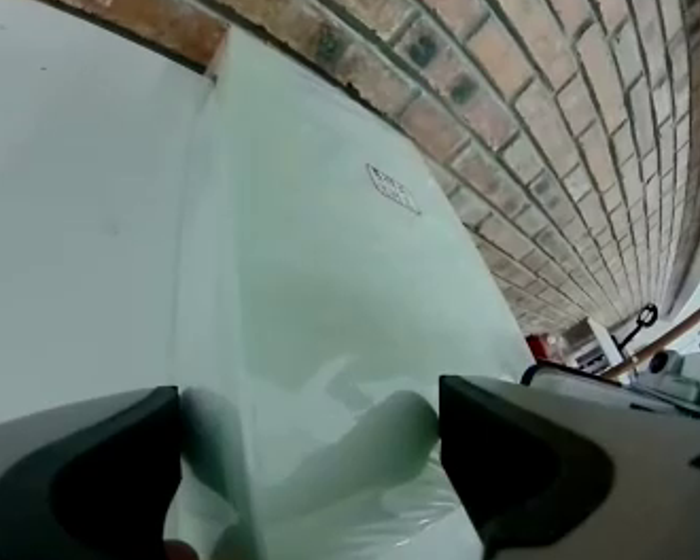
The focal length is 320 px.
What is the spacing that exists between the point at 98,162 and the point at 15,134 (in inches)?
1.86

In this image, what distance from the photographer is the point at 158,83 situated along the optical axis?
191mm

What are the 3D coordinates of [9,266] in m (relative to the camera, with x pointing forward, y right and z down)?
(0.084, -0.130, 0.000)

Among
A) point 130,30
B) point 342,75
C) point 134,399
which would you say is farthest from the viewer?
point 342,75

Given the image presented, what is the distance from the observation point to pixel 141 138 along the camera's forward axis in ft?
0.52

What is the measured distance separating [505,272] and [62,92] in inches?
33.01

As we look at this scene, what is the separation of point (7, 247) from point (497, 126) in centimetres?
49.0

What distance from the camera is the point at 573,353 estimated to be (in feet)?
4.81

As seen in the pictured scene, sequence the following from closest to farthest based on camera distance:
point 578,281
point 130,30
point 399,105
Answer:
point 130,30 < point 399,105 < point 578,281

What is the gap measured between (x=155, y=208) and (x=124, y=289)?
5.2 cm

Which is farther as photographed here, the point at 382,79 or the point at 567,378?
the point at 382,79

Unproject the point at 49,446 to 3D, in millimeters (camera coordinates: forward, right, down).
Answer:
(43, -54, 34)

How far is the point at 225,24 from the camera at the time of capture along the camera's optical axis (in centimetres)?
21.2

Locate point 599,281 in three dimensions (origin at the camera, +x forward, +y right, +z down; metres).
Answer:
(1.060, 0.911, 0.029)

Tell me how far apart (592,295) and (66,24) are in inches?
63.89

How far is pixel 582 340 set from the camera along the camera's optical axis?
57.17 inches

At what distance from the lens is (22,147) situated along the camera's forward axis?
10.0 centimetres

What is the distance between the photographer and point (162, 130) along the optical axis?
17.5 centimetres

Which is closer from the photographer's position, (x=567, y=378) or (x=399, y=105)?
(x=567, y=378)

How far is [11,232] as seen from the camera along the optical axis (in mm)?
88

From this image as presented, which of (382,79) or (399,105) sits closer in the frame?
(382,79)

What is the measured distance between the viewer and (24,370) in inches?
3.06

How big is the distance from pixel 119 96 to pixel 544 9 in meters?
0.43
